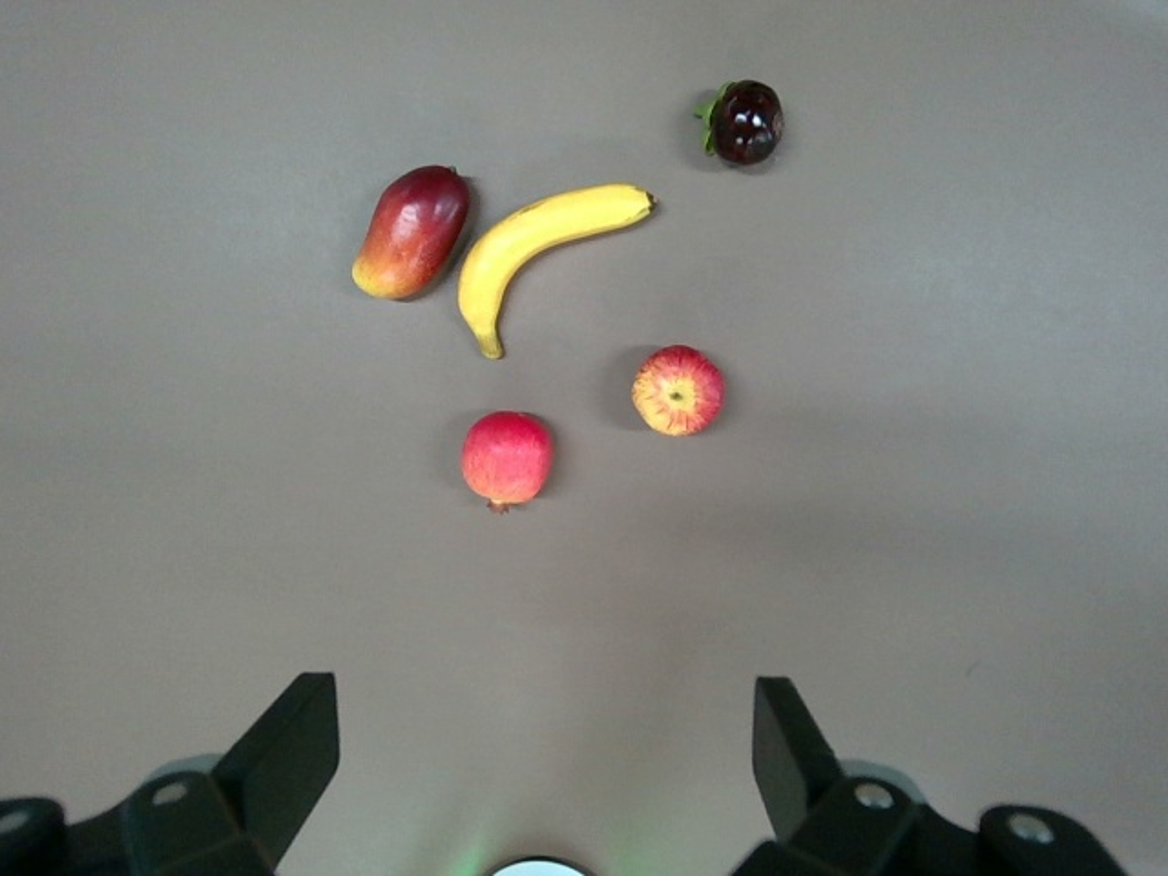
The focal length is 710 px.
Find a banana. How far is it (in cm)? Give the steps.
Pixel: (573, 214)
Endpoints: (466, 320), (607, 185)
Size in pixels = √((607 - 466)² + (320 - 185)²) = 195 px
Actual size ≈ 16.0 cm
Distance = focal length · actual size / size in pixels = 710 · 16.0 / 195 = 58.3 cm
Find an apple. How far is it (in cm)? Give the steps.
Pixel: (679, 384)
Endpoints: (646, 359), (709, 422)
Size in pixels = √((709 - 646)² + (422 - 359)²) = 89 px
Actual size ≈ 7.2 cm
Distance = focal length · actual size / size in pixels = 710 · 7.2 / 89 = 57.4 cm
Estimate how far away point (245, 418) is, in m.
0.65
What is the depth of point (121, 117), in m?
0.60
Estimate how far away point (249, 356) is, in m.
0.64
